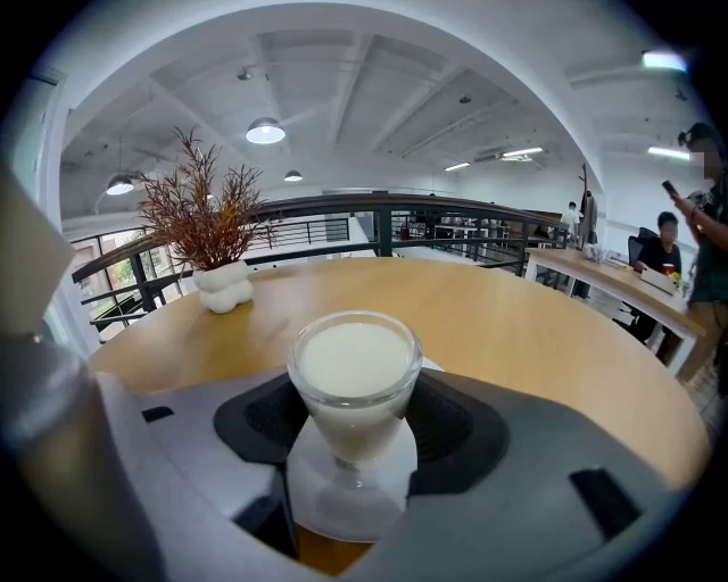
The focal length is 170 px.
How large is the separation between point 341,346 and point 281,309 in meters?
0.218

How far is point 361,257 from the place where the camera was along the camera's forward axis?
568 millimetres

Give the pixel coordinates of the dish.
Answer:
(341,506)

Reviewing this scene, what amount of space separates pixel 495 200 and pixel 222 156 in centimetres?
804.4

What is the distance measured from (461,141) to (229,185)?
6.289 m

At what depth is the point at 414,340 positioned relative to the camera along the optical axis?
0.074 metres

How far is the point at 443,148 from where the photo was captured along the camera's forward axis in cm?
439.5

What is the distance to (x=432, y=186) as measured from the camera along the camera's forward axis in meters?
5.478

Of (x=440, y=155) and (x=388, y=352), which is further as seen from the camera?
(x=440, y=155)

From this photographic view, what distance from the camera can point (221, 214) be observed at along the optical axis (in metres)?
0.188

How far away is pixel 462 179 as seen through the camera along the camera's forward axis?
16.355ft

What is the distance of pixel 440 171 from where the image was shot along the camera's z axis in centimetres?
525.9

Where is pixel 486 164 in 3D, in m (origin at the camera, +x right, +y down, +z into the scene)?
(3.964, -3.874, 4.044)

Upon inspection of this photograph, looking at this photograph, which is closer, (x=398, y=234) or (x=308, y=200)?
(x=308, y=200)

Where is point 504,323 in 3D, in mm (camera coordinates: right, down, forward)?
(191, 50, 187)

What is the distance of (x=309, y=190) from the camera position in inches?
185.30

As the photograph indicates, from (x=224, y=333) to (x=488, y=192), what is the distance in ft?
21.629

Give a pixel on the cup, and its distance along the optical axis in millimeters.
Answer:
(355, 375), 63 millimeters

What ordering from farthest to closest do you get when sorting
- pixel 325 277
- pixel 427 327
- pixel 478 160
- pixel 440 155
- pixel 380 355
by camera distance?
pixel 440 155 > pixel 478 160 > pixel 325 277 > pixel 427 327 > pixel 380 355
